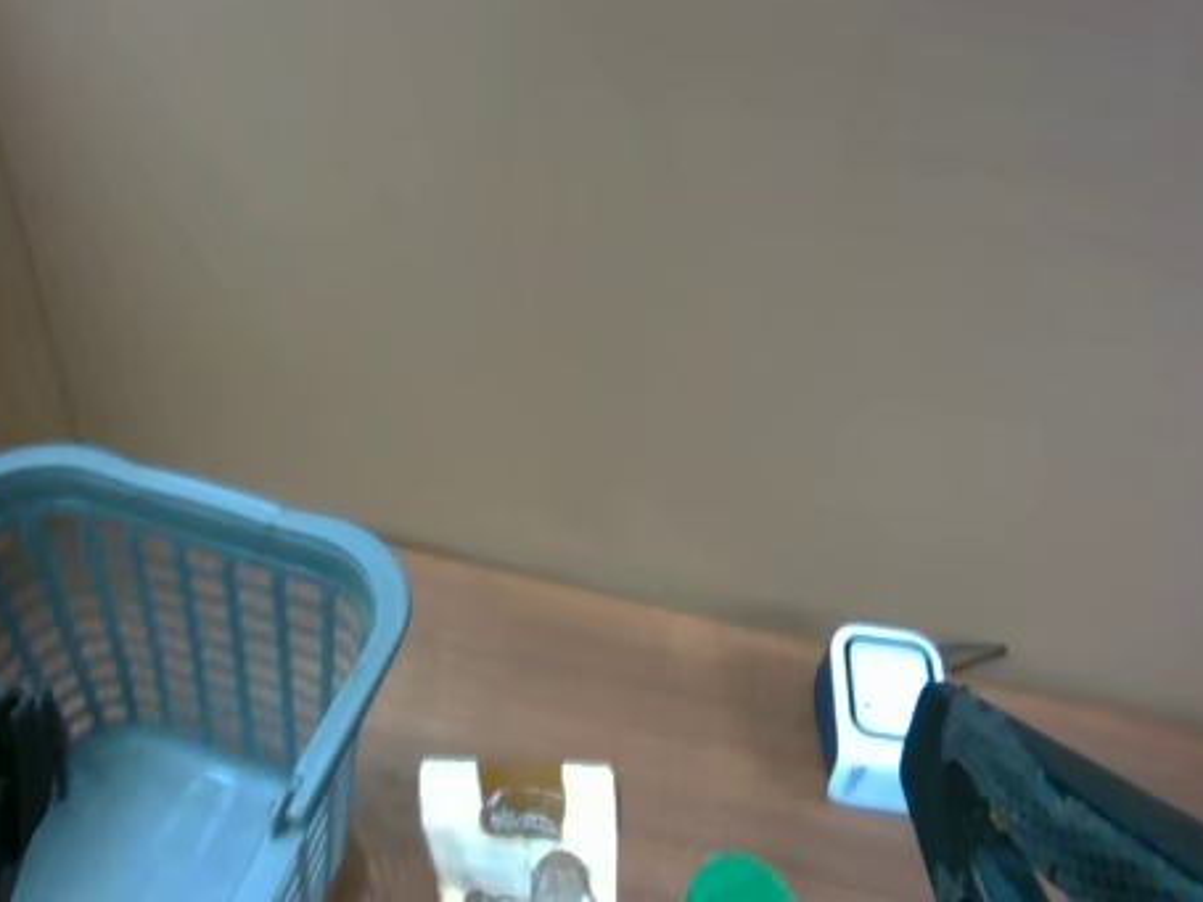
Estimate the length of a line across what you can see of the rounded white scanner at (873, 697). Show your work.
True span ≈ 14.3 cm
Opposite edges: (845, 801), (893, 628)
Apparent span = √((893 - 845)² + (801 - 628)²) = 180 px
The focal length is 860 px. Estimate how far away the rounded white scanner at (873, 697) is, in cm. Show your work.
Depth = focal length · true span / apparent span = 860 · 14.3 / 180 = 68.3 cm
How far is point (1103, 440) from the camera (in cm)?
63.8
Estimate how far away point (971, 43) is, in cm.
51.7
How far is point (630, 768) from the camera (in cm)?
70.1
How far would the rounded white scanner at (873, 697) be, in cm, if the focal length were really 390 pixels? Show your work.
Depth = focal length · true span / apparent span = 390 · 14.3 / 180 = 31.0 cm
